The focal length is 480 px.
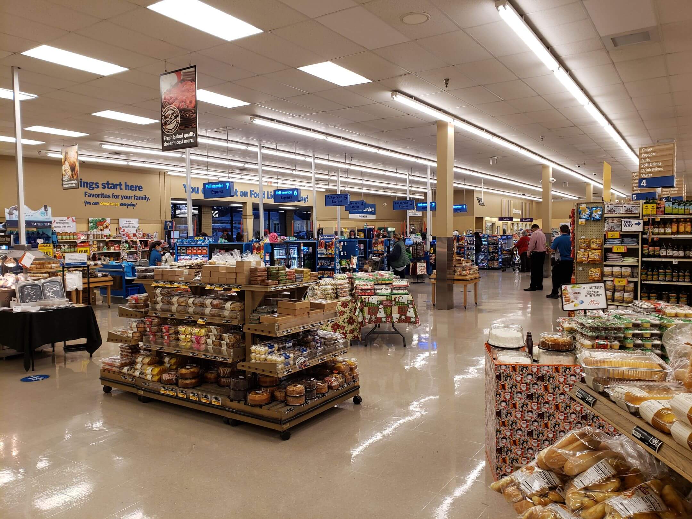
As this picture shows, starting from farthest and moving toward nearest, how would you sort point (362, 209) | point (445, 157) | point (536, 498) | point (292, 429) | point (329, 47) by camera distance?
point (362, 209) > point (445, 157) > point (329, 47) > point (292, 429) > point (536, 498)

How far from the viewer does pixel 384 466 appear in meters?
3.51

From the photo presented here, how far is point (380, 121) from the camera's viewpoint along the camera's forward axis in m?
10.6

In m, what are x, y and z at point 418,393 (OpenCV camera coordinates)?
(0.77, 1.43, 5.11)

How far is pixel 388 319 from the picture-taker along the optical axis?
276 inches

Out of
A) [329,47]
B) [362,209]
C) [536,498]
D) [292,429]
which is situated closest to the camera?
[536,498]

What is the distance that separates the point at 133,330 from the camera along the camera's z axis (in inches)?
209

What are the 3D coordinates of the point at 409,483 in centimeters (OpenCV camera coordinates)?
(43, 153, 327)

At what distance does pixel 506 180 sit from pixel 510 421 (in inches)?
832

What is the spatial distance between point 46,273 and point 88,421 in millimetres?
4476

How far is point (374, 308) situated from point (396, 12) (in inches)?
151

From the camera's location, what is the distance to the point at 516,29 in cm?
551

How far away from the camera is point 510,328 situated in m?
3.42

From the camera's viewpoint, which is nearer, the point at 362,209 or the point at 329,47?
the point at 329,47

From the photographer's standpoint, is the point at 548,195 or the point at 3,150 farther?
the point at 548,195

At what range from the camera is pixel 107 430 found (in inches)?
166

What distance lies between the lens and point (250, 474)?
3.40 m

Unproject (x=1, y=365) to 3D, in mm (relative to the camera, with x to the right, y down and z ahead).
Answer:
(-4672, 1434, 6496)

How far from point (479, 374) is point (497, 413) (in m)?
2.78

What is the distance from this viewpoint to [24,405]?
4.89 m

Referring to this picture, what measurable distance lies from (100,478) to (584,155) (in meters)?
16.2

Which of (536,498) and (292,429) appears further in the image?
(292,429)

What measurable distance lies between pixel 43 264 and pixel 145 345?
14.6ft
